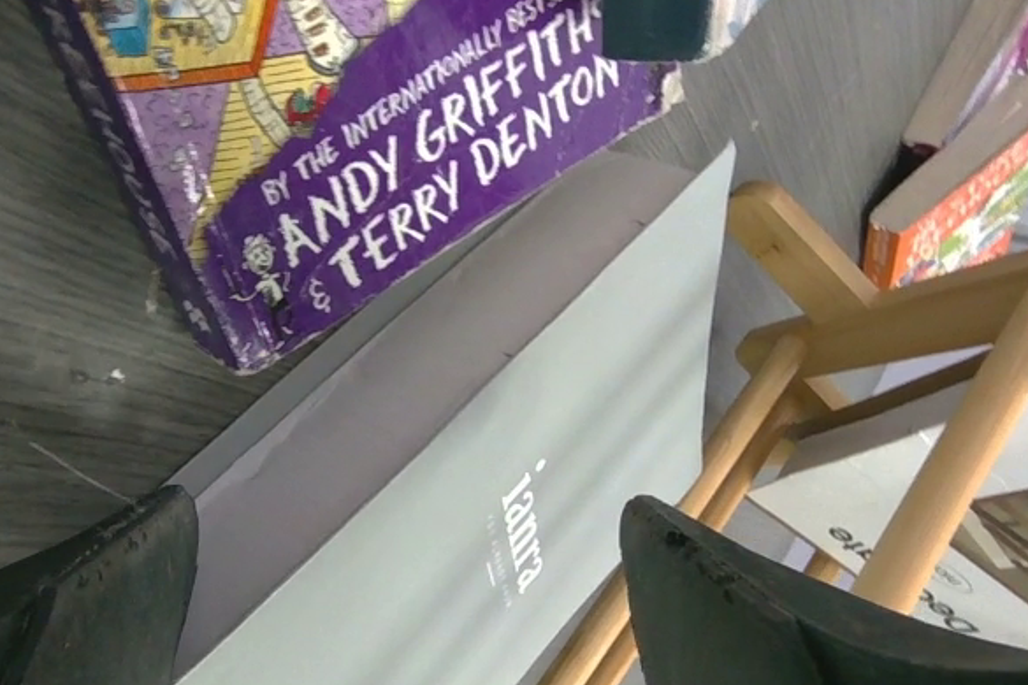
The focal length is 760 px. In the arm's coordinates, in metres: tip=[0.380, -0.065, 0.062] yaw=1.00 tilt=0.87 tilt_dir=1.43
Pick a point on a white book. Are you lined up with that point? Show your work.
White book: pixel (508, 415)
Spot straight below the gripper: (354, 464)
Error right in the image ≈ 0.041 m
Error up in the image ≈ -0.002 m
Image right, in the arm's axes = (cos(yaw), sin(yaw)) = (cos(1.00), sin(1.00)) = (0.540, 0.841)
Image up, in the arm's axes = (-sin(yaw), cos(yaw)) = (-0.841, 0.540)
Move = error right × image right + error up × image up = 0.041 × (0.540, 0.841) + (-0.002) × (-0.841, 0.540) = (0.024, 0.033) m
Target = tip + move = (0.380, -0.065) + (0.024, 0.033) = (0.404, -0.032) m
Distance to move = √(0.024² + 0.033²) = 0.041 m
Lined up (within 0.02 m)? 0.041 ≥ 0.02, so no
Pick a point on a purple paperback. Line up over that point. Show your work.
Purple paperback: pixel (333, 116)
Spot straight below the gripper: (354, 464)
Error right in the image ≈ 0.005 m, after correcting for the viewing angle (in raw pixels, the point is left of the landing spot)
Error up in the image ≈ 0.068 m
Image right, in the arm's axes = (cos(yaw), sin(yaw)) = (cos(1.00), sin(1.00)) = (0.540, 0.841)
Image up, in the arm's axes = (-sin(yaw), cos(yaw)) = (-0.841, 0.540)
Move = error right × image right + error up × image up = 0.005 × (0.540, 0.841) + 0.068 × (-0.841, 0.540) = (-0.054, 0.041) m
Target = tip + move = (0.380, -0.065) + (-0.054, 0.041) = (0.326, -0.024) m
Distance to move = √((-0.054)² + 0.041²) = 0.068 m
Lined up to begin with (within 0.02 m)? 0.068 ≥ 0.02, so no
